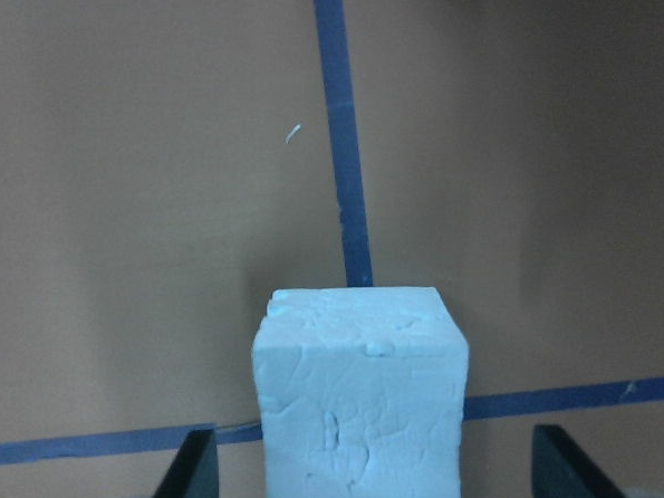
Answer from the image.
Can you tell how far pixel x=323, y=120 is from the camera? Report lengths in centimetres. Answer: 18.4
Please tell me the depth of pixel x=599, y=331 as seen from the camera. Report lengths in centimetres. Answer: 19.7
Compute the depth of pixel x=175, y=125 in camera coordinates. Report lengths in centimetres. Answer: 18.5
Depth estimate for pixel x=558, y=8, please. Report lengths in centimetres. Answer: 17.5
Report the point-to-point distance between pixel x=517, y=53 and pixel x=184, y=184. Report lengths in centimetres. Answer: 12.6
